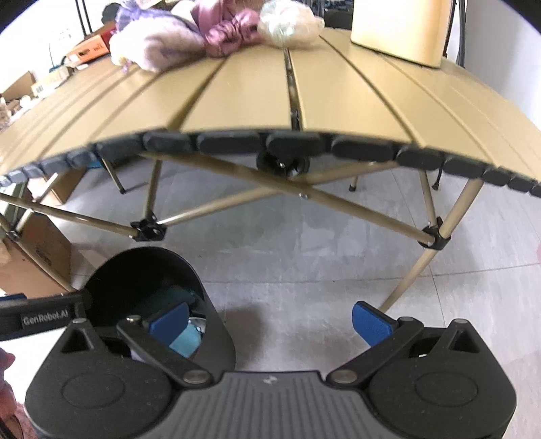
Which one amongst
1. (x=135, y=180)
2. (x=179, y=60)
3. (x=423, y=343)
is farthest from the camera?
(x=135, y=180)

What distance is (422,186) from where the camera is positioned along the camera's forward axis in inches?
12.84

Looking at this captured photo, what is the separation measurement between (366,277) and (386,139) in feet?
1.84

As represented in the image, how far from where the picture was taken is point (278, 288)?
1.985 feet

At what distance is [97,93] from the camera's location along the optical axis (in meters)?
0.18

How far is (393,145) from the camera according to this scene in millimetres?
103

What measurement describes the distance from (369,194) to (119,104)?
0.78 m

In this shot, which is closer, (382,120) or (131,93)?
(382,120)

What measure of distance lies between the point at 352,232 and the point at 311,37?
560 millimetres

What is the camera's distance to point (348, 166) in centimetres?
23.5

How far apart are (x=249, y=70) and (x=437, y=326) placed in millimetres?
668

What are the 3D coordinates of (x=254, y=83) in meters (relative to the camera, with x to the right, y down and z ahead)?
(-0.012, -0.107, 0.144)

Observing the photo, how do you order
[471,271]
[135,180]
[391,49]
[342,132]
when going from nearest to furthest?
[342,132]
[391,49]
[471,271]
[135,180]

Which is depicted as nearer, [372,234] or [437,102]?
[437,102]

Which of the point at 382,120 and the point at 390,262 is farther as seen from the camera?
the point at 390,262

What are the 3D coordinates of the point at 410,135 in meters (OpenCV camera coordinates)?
(0.074, -0.057, 0.110)

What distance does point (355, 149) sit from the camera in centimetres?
10.6

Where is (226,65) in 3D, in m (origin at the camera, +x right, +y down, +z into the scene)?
(-0.040, -0.157, 0.179)

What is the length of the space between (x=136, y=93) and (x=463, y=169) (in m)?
0.24

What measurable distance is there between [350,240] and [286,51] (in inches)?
21.46

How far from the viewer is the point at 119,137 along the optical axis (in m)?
0.11

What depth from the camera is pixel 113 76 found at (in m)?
0.22

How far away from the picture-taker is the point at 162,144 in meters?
0.11
